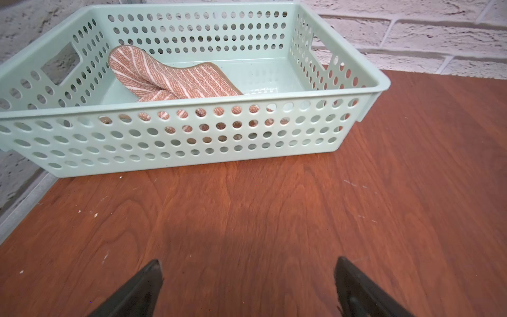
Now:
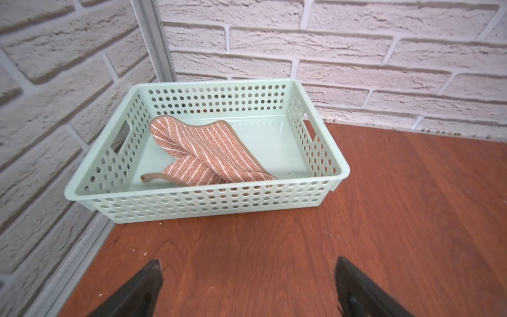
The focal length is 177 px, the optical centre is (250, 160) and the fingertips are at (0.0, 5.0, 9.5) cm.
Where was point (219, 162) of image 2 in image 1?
[200, 95]
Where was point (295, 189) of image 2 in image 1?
[308, 115]
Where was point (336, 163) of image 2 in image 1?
[367, 78]
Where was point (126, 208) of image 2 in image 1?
[60, 147]
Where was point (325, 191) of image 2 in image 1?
[349, 122]
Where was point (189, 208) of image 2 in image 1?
[158, 150]
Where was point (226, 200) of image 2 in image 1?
[210, 135]
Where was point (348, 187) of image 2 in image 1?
[371, 131]
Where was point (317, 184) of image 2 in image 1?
[340, 106]
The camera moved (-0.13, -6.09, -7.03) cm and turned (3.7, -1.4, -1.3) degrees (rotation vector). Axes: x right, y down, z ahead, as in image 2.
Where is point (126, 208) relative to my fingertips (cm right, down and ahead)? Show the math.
Same point in image 1: (60, 147)
Lens distortion: small
Without the rotation = (60, 147) rotated by (-3.7, 1.4, 1.3) degrees = (70, 155)
Parallax in x = 70 - 126 = -56 px
Pixels from centre = 70 - 250 = -180 px
Depth = (focal length × move right - pixels from centre × move ahead) / parallax = (177 × (-0.13) - (-180) × (-7.03)) / (-56) = (-23.01 - 1265.4) / (-56) = -1288.41 / (-56) = 23.0 cm
Right of the camera ≈ -16.0 cm
Down from the camera ≈ 5.8 cm
Offset = (right, down, depth) - fingertips = (-16.0, 5.8, 23.0) - (0.0, 5.0, 9.5) = (-16.0, 0.8, 13.5) cm
If I closed now, would that point be between the fingertips? no
